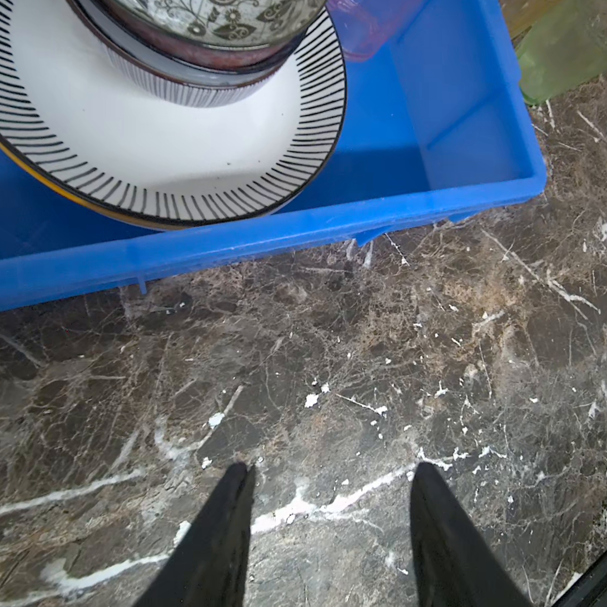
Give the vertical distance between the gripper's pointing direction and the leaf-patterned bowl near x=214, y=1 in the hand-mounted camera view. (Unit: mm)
Should be 119 millimetres up.
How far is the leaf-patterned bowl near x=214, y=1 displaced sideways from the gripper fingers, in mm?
From here, 58 millimetres left.
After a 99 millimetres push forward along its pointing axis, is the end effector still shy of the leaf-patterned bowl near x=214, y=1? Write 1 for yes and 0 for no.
1
